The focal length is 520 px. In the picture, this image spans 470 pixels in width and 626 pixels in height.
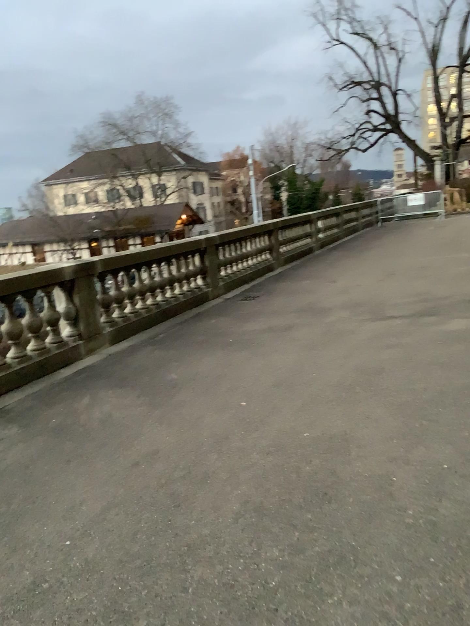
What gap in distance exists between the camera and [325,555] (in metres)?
2.12

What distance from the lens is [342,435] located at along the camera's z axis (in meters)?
3.12

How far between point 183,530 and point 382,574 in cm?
90

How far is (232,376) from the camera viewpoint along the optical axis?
4.53 meters

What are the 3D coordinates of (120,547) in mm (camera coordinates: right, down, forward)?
(-512, 1088, 2328)

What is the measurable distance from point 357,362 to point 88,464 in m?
2.43

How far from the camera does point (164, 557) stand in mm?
2223

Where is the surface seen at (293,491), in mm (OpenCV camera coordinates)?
(301, 935, 2607)

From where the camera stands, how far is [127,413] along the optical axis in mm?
3992

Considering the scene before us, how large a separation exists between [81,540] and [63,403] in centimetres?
220

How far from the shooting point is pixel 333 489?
2.58m

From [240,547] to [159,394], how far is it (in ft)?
7.35

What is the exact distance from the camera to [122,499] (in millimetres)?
2734

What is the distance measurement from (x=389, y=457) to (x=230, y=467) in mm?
876

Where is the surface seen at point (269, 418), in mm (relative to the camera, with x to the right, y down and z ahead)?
(240, 763, 3520)

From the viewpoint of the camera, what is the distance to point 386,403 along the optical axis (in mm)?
3508

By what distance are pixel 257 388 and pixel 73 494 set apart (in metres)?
1.71

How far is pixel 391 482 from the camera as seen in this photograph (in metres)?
2.58
